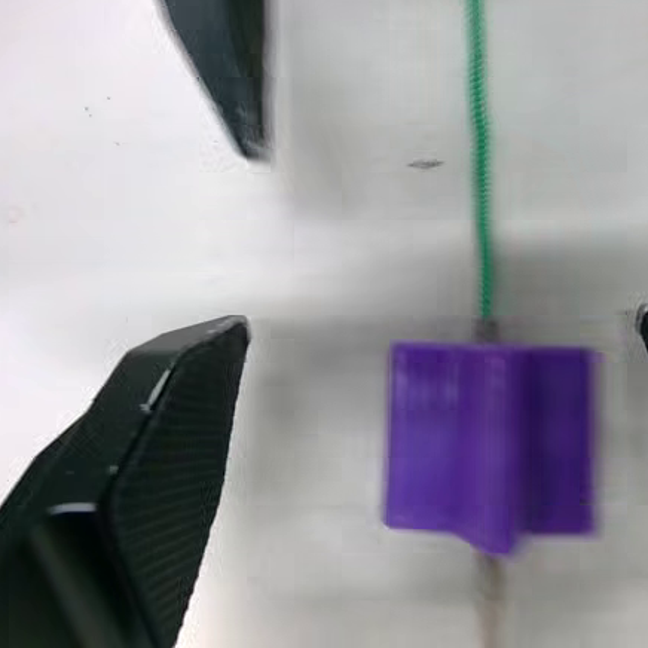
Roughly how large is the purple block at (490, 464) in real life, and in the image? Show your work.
Physical size ≈ 2.9 cm
Edge pixels: (488, 552), (493, 345)
Apparent size = sqrt((493 - 488)^2 + (552 - 345)^2) = 207 px
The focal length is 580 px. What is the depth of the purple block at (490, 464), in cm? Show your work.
Depth = focal length * physical size / apparent size = 580 * 2.9 / 207 = 8.1 cm
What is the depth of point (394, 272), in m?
0.109
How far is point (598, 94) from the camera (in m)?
0.112
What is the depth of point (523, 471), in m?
0.085
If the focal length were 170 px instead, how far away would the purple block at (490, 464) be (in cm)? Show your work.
Depth = focal length * physical size / apparent size = 170 * 2.9 / 207 = 2.4 cm
